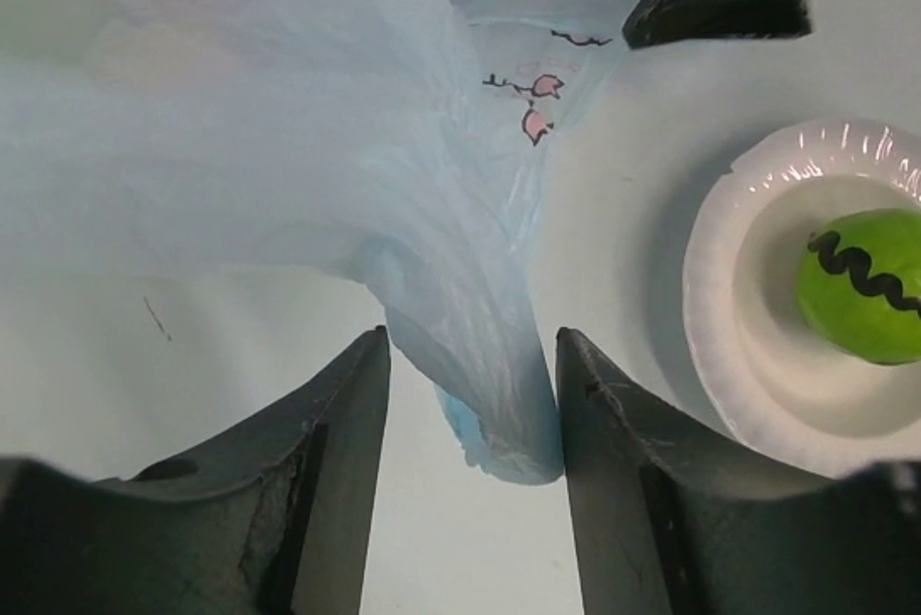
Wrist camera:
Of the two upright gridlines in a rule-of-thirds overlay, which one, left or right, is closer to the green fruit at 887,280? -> right
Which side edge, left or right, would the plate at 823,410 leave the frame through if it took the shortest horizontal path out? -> right
